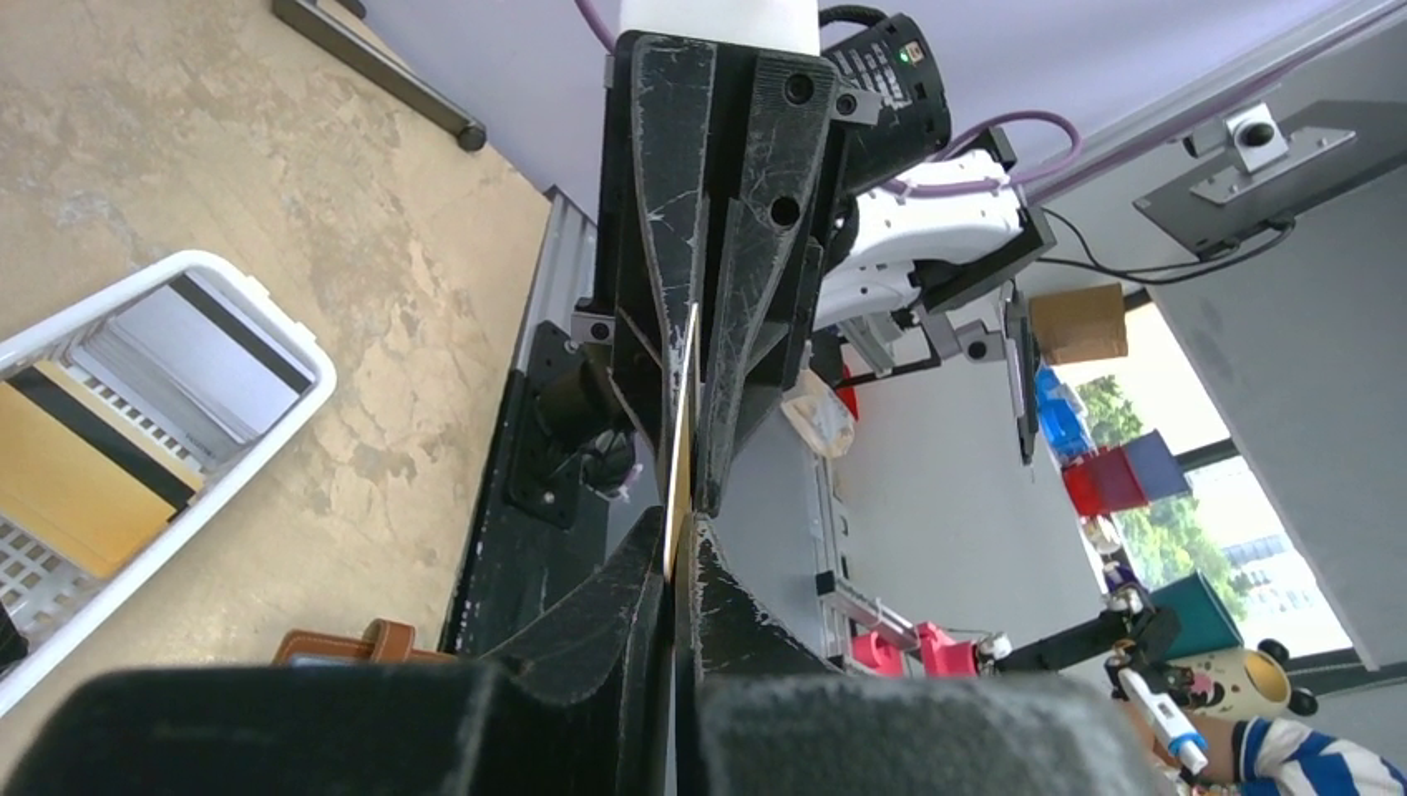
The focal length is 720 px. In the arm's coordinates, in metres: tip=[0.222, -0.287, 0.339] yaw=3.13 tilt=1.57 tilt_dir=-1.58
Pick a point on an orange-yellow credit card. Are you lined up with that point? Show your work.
Orange-yellow credit card: at (677, 450)
Going straight down, the gripper lands at: (87, 784)
Gap right in the picture ≈ -0.002 m
Gap up in the picture ≈ 0.016 m
Picture right, in the arm's axes = (cos(yaw), sin(yaw)) = (cos(3.13), sin(3.13)) = (-1.000, 0.012)
Picture up, in the arm's axes = (-sin(yaw), cos(yaw)) = (-0.012, -1.000)
Move = gap right × picture right + gap up × picture up = -0.002 × (-1.000, 0.012) + 0.016 × (-0.012, -1.000) = (0.002, -0.016) m
Target = tip + move = (0.222, -0.287) + (0.002, -0.016) = (0.224, -0.303) m
Distance to move = √(0.002² + (-0.016)²) = 0.016 m
Lined up (within 0.02 m)? 0.016 < 0.02, so yes
